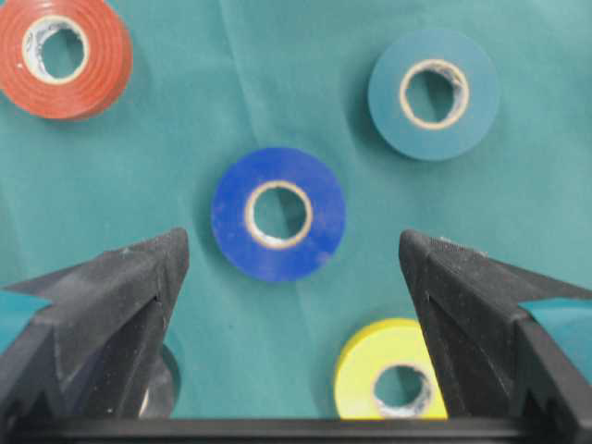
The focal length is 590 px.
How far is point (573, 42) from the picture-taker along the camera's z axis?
33.5 centimetres

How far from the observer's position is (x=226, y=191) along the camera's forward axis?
0.33 m

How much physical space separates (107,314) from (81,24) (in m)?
0.26

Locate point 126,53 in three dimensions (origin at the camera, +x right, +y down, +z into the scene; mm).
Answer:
(-90, -91, 326)

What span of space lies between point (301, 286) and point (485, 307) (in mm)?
240

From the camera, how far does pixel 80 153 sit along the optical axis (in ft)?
1.13

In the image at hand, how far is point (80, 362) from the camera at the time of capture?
0.10 m

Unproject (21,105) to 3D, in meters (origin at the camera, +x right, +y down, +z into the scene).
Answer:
(-0.147, -0.062, 0.324)

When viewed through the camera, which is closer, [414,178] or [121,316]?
[121,316]

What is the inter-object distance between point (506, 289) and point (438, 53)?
240 mm

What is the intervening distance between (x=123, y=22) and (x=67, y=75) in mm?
45

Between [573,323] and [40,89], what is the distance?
30.6cm

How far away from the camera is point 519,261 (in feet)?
1.13

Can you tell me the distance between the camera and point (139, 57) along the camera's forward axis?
33.9 centimetres

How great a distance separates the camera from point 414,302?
154 millimetres

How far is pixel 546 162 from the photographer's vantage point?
34.0 centimetres

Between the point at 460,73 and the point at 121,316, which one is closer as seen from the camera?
the point at 121,316

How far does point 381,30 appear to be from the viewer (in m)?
0.34

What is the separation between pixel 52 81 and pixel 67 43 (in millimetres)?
30

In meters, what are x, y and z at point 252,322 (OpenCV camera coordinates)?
(-0.021, 0.062, 0.349)
